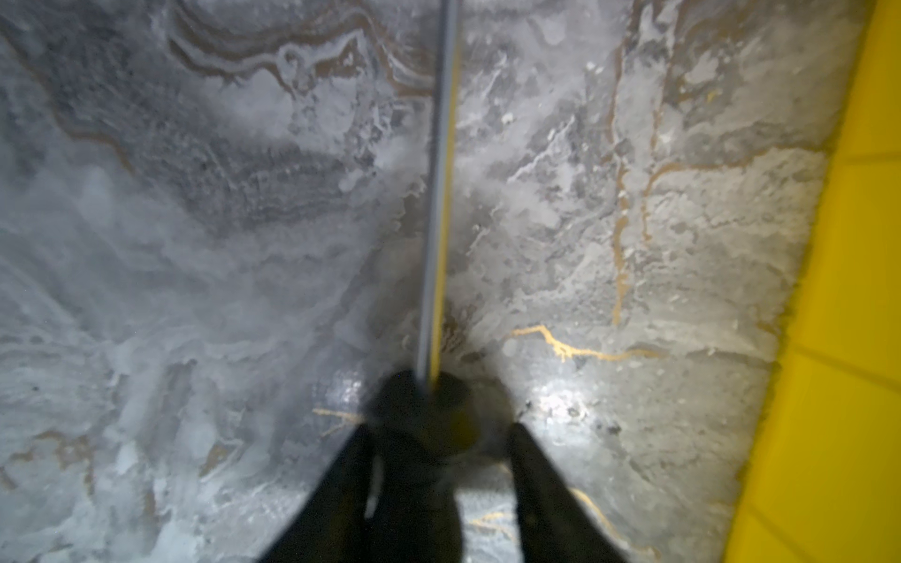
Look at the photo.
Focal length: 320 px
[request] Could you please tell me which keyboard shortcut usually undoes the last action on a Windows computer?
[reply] Ctrl+Z
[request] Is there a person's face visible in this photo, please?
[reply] No, there isn't.
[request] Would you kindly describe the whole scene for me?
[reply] The view shows a grey, marble-patterned surface with white swirls and golden-brown veins. A slim metallic rod extends up from a dark, blurry part at the bottom, with dark shapes on either side of it. A bright yellow area with faint dividing lines runs along the right edge.
[request] Determine the axial distance between the fingertips and the spot at [432, 292].
[reply] Roughly 1.2 cm
[request] In the end effector's frame, what is the left/right and up/down move toward the spot at [432, 292]?
[reply] Left: 0.3 cm, up: 4.5 cm
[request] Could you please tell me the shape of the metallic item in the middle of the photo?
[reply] A long, thin, straight rod
